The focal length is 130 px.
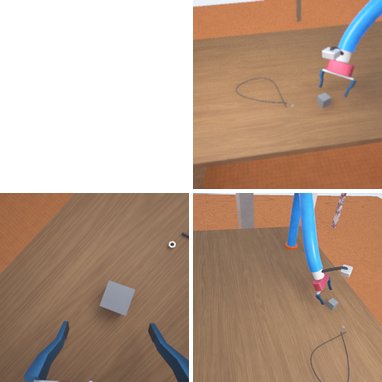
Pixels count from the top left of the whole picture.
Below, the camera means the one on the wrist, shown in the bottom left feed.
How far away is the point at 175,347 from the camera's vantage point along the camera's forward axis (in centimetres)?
19.3

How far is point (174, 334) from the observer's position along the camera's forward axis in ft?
0.640

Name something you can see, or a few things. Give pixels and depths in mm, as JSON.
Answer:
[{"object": "block", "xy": [117, 297], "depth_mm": 174}, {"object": "nut", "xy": [172, 243], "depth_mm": 206}]

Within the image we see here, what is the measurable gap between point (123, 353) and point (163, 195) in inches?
10.82

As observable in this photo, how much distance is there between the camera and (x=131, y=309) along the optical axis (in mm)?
206

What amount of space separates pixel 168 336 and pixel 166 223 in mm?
186

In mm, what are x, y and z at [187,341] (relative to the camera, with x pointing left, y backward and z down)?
(-142, -192, 83)

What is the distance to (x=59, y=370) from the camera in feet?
0.694

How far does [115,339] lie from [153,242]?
172 mm

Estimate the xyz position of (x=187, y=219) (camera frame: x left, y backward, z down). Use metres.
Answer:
(-0.154, -0.209, -0.113)

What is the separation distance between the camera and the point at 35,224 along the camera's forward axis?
125.1 cm

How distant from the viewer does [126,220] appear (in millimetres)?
222

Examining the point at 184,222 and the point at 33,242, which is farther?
the point at 33,242

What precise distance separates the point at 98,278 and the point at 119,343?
0.112 m

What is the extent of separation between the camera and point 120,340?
204 mm

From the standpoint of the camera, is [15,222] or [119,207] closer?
[119,207]

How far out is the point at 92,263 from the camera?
22.3 centimetres
